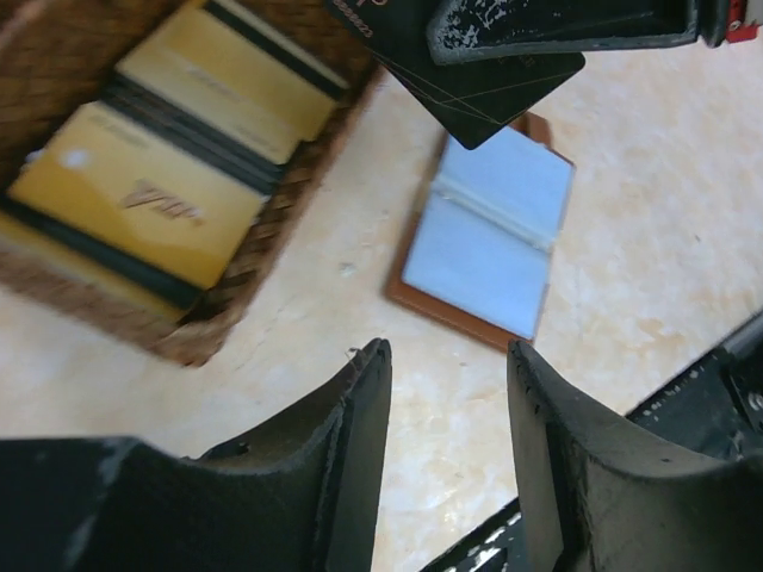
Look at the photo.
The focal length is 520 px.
Is the dark card at <476, 94> within 2 inches of the gripper's fingertips by straight-line distance?
(a) No
(b) Yes
Answer: a
If the robot's other arm moved the woven three-compartment basket at <28, 54> into line with this gripper, toward which side of the image would it move it?
(a) left
(b) right
Answer: b
With a forward move of 2 inches, do the fingertips end up short of where they'd be level with the woven three-compartment basket at <28, 54>?
(a) Yes
(b) No
Answer: a
